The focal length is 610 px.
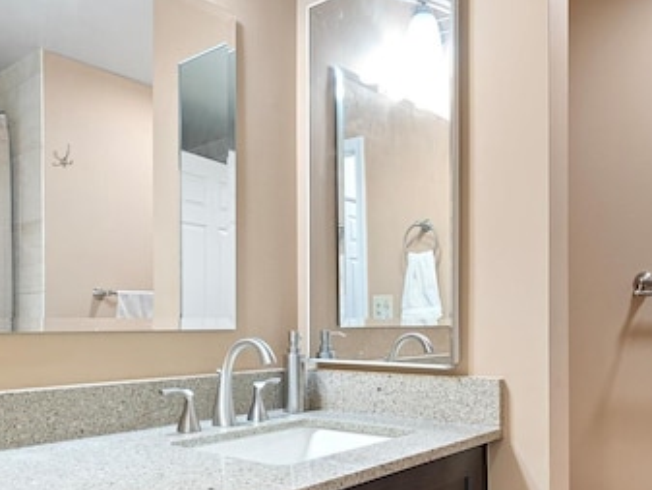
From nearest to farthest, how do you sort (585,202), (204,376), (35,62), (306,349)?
(35,62) → (204,376) → (306,349) → (585,202)

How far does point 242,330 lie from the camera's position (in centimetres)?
166

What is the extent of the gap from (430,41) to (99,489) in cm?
131

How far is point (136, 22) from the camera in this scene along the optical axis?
1.48 m

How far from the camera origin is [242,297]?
1.67m

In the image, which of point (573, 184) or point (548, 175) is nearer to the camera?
point (548, 175)

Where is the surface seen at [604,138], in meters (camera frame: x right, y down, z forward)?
(0.98, -0.36, 2.35)

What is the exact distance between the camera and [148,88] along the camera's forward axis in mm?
1495

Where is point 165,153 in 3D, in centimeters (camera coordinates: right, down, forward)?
(-39, -22, 151)

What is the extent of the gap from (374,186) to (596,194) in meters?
1.03

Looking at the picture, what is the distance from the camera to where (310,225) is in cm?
183

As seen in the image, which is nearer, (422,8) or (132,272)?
(132,272)

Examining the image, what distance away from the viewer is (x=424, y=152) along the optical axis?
1.61 meters

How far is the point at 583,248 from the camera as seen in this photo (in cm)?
233

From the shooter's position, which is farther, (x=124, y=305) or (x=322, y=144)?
(x=322, y=144)

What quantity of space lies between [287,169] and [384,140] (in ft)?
1.00

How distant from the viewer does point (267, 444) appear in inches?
56.1

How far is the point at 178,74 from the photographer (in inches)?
61.7

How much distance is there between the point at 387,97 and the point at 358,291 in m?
0.52

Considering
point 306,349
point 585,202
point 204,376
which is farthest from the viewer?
point 585,202

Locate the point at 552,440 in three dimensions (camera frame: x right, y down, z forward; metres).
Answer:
(0.49, 0.43, 1.33)

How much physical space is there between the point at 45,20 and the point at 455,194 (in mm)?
982

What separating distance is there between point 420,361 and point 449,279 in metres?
0.22
